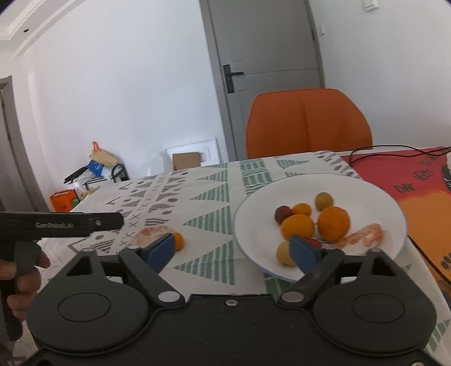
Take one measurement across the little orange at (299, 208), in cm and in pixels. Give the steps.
True size: about 2.5 cm
Opposite edges: (292, 207), (311, 210)
Size in the image = sqrt((311 - 292)^2 + (210 - 207)^2) = 19 px
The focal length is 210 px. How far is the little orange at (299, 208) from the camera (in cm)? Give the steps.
Depth = focal length * true size / size in the image = 210 * 2.5 / 19 = 27.6 cm
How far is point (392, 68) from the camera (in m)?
0.61
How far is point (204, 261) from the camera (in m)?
0.24
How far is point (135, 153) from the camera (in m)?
1.79
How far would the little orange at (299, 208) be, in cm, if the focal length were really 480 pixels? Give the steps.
Depth = focal length * true size / size in the image = 480 * 2.5 / 19 = 63.2 cm
